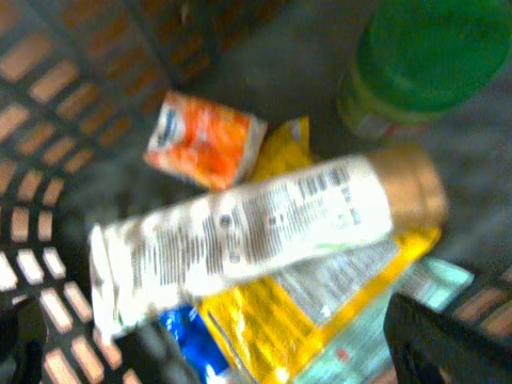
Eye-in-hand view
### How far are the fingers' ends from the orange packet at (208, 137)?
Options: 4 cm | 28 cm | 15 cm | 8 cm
15 cm

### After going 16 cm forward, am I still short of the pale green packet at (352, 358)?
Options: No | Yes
No

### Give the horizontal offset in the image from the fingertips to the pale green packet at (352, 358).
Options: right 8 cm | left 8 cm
right 8 cm

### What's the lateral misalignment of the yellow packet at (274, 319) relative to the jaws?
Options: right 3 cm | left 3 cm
right 3 cm

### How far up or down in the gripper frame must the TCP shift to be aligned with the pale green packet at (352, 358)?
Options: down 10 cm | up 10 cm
down 10 cm

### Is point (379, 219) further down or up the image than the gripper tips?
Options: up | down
up

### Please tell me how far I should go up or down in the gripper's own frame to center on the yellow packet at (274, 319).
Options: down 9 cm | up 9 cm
down 9 cm

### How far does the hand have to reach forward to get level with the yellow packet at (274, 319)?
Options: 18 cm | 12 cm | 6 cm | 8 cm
8 cm

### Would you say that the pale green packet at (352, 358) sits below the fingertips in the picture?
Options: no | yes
yes

